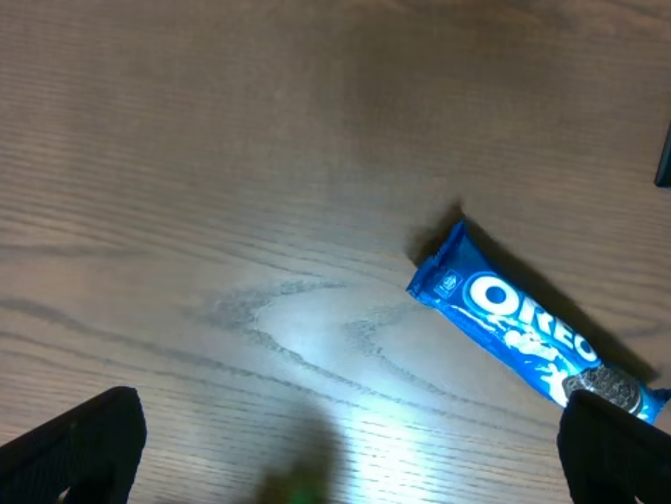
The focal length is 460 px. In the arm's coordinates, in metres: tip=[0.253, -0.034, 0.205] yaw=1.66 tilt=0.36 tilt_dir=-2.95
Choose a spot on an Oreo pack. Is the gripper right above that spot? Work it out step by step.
Oreo pack: pixel (457, 284)
Going straight down, the gripper lands at: (357, 270)
Gap right in the picture ≈ 0.059 m
Gap up in the picture ≈ -0.001 m
Picture right, in the arm's axes = (cos(yaw), sin(yaw)) = (cos(1.66), sin(1.66)) = (-0.089, 0.996)
Picture up, in the arm's axes = (-sin(yaw), cos(yaw)) = (-0.996, -0.089)
Move = gap right × picture right + gap up × picture up = 0.059 × (-0.089, 0.996) + (-0.001) × (-0.996, -0.089) = (-0.004, 0.059) m
New position = tip + move = (0.253, -0.034) + (-0.004, 0.059) = (0.249, 0.025) m
Distance to move = √((-0.004)² + 0.059²) = 0.059 m
Lined up (within 0.02 m)? 0.059 ≥ 0.02, so no
